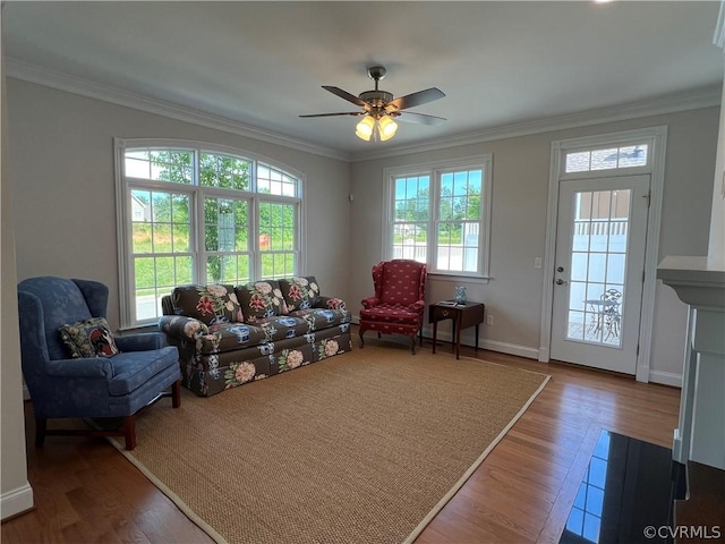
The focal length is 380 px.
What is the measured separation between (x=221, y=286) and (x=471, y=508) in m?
3.09

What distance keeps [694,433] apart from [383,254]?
469cm

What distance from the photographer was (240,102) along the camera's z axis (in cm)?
373

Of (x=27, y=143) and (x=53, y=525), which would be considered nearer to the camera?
(x=53, y=525)

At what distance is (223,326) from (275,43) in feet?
7.87

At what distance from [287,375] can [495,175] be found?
10.8ft

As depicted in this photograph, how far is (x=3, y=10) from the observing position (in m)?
2.25

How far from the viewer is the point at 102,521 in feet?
5.90

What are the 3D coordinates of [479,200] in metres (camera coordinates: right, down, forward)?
(1.46, -0.89, 4.72)

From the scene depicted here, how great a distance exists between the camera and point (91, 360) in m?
2.33

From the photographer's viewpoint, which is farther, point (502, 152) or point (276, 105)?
point (502, 152)

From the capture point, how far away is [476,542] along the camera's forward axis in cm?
171

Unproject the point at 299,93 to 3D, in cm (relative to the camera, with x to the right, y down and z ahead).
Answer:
(-57, -162, 344)

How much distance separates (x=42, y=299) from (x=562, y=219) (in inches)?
184

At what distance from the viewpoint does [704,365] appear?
1.01 metres

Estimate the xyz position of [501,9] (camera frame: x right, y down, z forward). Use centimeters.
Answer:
(78, -147, 212)

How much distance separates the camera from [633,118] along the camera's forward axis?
3.67 metres

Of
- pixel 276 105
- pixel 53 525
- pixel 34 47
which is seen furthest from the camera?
pixel 276 105

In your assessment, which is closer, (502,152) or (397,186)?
(502,152)

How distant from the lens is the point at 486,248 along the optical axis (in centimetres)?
467

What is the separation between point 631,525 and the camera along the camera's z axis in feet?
3.68

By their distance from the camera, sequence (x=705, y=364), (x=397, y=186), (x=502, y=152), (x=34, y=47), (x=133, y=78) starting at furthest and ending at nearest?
(x=397, y=186) > (x=502, y=152) > (x=133, y=78) > (x=34, y=47) > (x=705, y=364)

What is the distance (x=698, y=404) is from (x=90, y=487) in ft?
8.84
